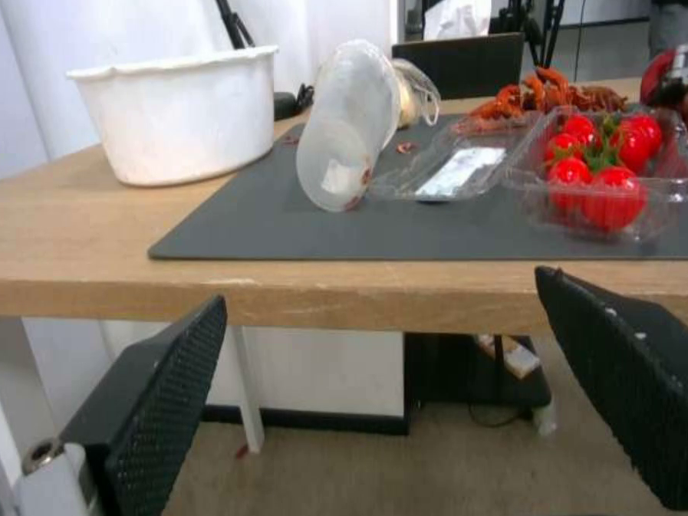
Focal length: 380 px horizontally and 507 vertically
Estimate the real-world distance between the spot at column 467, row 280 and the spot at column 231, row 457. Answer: 110.8 cm
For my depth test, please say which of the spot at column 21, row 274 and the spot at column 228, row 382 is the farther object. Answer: the spot at column 228, row 382
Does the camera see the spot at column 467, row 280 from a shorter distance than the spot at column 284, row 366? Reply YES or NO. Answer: YES
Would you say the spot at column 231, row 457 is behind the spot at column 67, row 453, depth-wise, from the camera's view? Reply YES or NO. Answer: YES
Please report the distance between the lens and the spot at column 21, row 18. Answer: 88.4 cm
